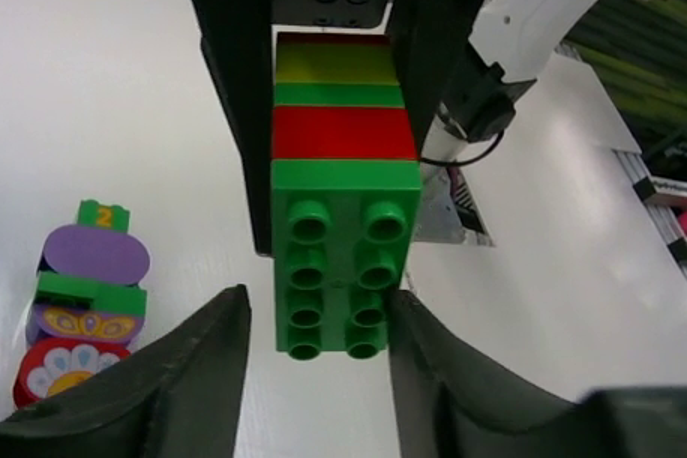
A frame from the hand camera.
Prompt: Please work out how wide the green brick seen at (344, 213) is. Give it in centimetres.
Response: 3.0 centimetres

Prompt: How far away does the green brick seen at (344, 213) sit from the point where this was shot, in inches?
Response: 4.9 inches

